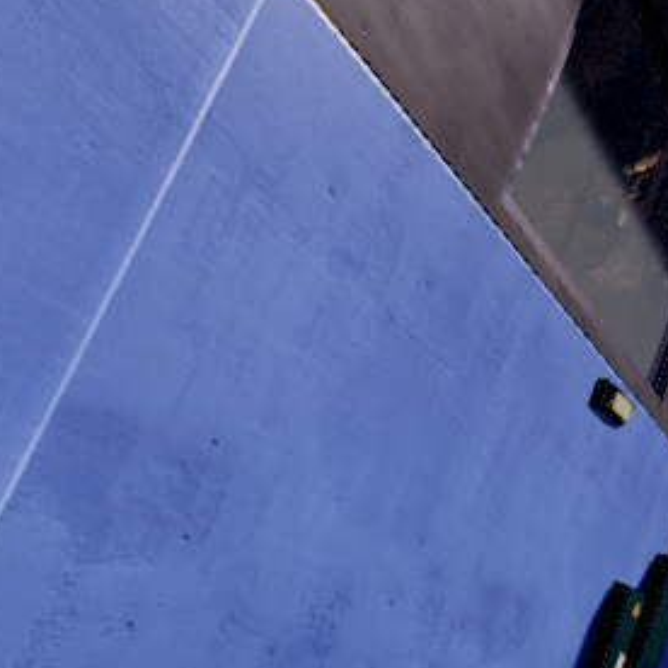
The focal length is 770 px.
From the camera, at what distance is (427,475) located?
17.5ft

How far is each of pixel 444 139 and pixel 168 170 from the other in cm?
239

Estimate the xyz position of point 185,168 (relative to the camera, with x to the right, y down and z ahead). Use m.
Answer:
(-0.66, -0.75, 3.71)

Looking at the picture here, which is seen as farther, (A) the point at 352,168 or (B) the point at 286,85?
(A) the point at 352,168

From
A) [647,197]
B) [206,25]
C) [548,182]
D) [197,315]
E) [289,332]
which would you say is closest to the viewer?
[206,25]

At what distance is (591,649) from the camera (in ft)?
25.6

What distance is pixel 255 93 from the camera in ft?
12.9

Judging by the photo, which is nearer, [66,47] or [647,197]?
[66,47]

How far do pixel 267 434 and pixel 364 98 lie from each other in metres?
1.95

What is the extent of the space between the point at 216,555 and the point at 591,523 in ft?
15.2

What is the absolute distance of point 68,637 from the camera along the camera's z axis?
3.59 meters

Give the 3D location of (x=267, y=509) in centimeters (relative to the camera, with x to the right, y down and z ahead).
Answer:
(-36, 99, 433)

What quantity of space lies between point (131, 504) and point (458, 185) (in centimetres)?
289

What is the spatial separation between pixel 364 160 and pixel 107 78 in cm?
190

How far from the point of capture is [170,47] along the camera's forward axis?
119 inches

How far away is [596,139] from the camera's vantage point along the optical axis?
260 inches

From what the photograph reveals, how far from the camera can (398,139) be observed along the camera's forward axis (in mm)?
4681

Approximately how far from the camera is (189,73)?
310cm

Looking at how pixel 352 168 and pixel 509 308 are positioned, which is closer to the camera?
pixel 352 168

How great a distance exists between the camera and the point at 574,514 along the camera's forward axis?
7085mm

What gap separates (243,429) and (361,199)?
148 cm

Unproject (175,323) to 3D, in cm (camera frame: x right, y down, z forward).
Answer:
(-73, -4, 378)

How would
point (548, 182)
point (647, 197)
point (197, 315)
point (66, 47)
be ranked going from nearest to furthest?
point (66, 47) → point (197, 315) → point (548, 182) → point (647, 197)
